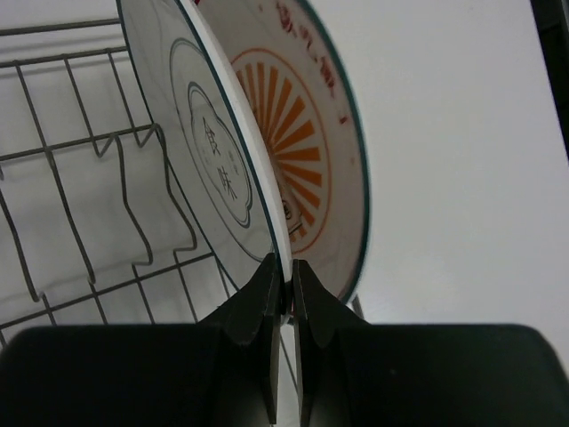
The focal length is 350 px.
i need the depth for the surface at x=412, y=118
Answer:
Estimated at 38.0 centimetres.
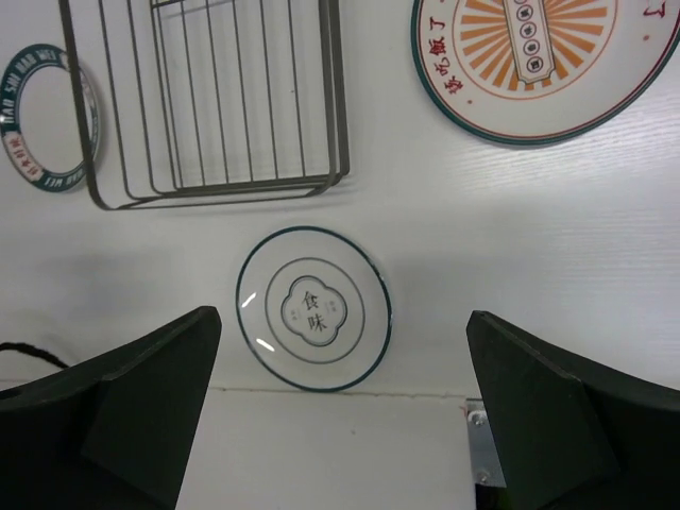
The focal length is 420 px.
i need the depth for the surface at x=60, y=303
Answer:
Estimated at 59.3 centimetres.
